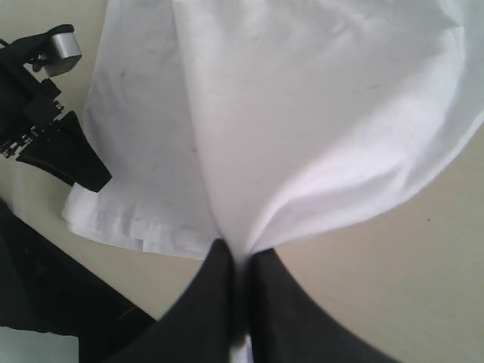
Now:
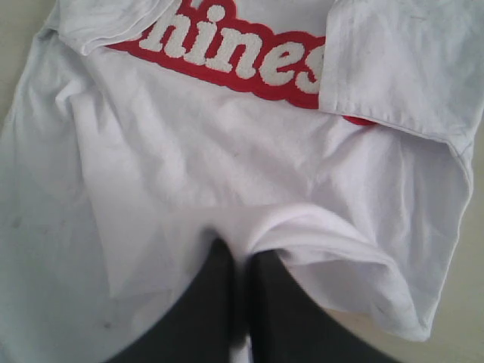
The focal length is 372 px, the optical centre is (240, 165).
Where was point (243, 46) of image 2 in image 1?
out of view
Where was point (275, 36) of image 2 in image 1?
out of view
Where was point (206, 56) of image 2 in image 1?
out of view
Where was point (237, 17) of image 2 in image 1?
out of view
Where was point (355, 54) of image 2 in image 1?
out of view
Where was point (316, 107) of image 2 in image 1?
out of view
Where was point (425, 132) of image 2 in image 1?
out of view
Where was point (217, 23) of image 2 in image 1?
out of view
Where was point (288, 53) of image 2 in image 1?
out of view
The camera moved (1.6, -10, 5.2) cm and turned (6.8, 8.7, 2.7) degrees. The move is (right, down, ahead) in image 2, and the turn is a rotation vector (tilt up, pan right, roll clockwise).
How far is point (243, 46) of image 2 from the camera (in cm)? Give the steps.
Same point in image 1: out of view, so can't triangulate
Depth ≈ 34.0 cm
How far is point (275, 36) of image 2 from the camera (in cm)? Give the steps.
Same point in image 1: out of view, so can't triangulate
Depth ≈ 33.4 cm
